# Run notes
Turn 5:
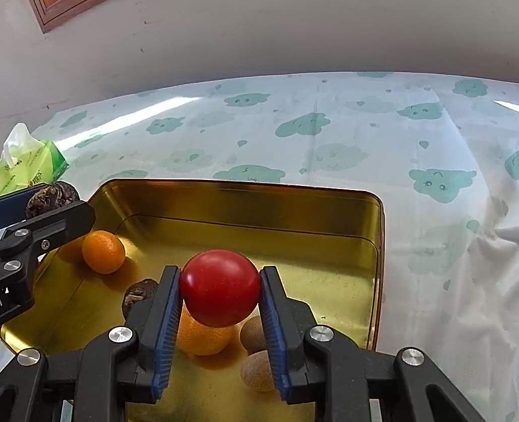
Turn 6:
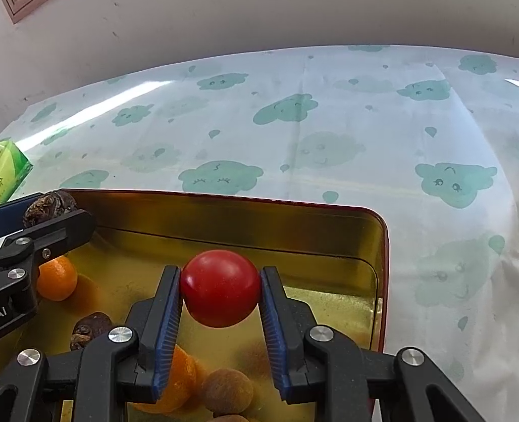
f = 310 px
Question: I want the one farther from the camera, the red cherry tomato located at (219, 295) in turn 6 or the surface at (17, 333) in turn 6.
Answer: the surface at (17, 333) in turn 6

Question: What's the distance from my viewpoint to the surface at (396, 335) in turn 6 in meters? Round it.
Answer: about 0.14 m

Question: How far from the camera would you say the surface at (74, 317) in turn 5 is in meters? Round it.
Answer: about 0.22 m

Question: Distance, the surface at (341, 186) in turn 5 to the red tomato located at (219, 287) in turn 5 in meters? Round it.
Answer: about 0.19 m

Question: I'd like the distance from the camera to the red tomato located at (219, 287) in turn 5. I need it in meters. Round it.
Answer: about 0.10 m

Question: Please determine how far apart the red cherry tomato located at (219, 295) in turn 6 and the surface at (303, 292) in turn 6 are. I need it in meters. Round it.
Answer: about 0.08 m

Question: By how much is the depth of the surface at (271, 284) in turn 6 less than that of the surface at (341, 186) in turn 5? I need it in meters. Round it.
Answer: 0.16 m

